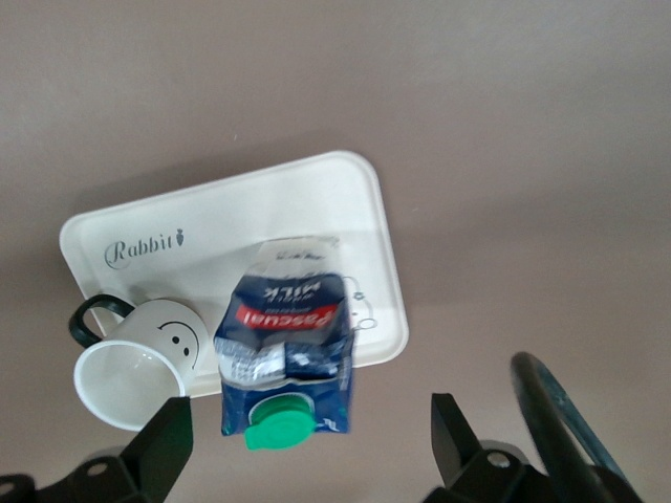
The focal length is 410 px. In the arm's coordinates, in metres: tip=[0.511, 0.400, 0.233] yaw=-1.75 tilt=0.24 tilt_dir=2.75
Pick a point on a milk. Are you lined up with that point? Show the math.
Milk: pixel (285, 351)
Where the gripper would land: (336, 232)
Offset right in the picture: about -0.020 m
Offset up in the picture: about -0.012 m
Picture right, in the arm's axes = (cos(yaw), sin(yaw)) = (cos(-1.75), sin(-1.75)) = (-0.178, -0.984)
Picture up, in the arm's axes = (-sin(yaw), cos(yaw)) = (0.984, -0.178)
Move = offset right * picture right + offset up * picture up = -0.020 * (-0.178, -0.984) + (-0.012) * (0.984, -0.178) = (-0.008, 0.022) m
Goal = tip + move = (0.511, 0.400) + (-0.008, 0.022) = (0.503, 0.422) m
Length of the move = sqrt((-0.008)^2 + 0.022^2) = 0.023 m
Lined up (within 0.02 m)? 0.023 >= 0.02, so no
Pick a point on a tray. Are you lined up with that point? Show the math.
Tray: pixel (315, 199)
Where the gripper would land: (336, 232)
Offset right in the picture: about -0.019 m
Offset up in the picture: about 0.031 m
Picture right, in the arm's axes = (cos(yaw), sin(yaw)) = (cos(-1.75), sin(-1.75)) = (-0.178, -0.984)
Picture up, in the arm's axes = (-sin(yaw), cos(yaw)) = (0.984, -0.178)
Move = offset right * picture right + offset up * picture up = -0.019 * (-0.178, -0.984) + 0.031 * (0.984, -0.178) = (0.034, 0.013) m
Goal = tip + move = (0.511, 0.400) + (0.034, 0.013) = (0.545, 0.413) m
Length of the move = sqrt(0.034^2 + 0.013^2) = 0.036 m
Lined up (within 0.02 m)? 0.036 >= 0.02, so no
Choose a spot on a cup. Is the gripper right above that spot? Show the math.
Cup: pixel (136, 362)
Where the gripper would land: (336, 232)
Offset right in the picture: about -0.193 m
Offset up in the picture: about -0.120 m
Picture right, in the arm's axes = (cos(yaw), sin(yaw)) = (cos(-1.75), sin(-1.75)) = (-0.178, -0.984)
Picture up, in the arm's axes = (-sin(yaw), cos(yaw)) = (0.984, -0.178)
Move = offset right * picture right + offset up * picture up = -0.193 * (-0.178, -0.984) + (-0.120) * (0.984, -0.178) = (-0.084, 0.211) m
Goal = tip + move = (0.511, 0.400) + (-0.084, 0.211) = (0.427, 0.611) m
Length of the move = sqrt((-0.084)^2 + 0.211^2) = 0.227 m
Lined up (within 0.02 m)? 0.227 >= 0.02, so no
